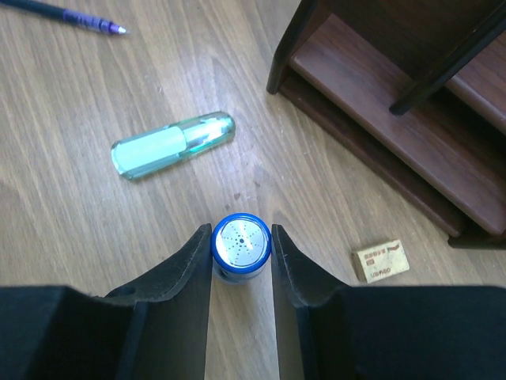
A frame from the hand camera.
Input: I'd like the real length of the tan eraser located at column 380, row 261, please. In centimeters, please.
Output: I'd put the tan eraser located at column 380, row 261 at 3.5 centimeters.
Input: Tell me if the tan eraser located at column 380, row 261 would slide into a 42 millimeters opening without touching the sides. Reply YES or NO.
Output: YES.
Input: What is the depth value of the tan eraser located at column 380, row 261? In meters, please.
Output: Around 0.208 meters.
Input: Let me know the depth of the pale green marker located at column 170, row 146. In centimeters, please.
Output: Roughly 20.7 centimeters from the viewpoint.
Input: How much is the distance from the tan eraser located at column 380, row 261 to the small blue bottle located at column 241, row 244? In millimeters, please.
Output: approx 121 millimeters
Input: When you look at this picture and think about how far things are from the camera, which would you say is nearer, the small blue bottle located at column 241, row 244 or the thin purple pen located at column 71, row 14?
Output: Looks like the small blue bottle.
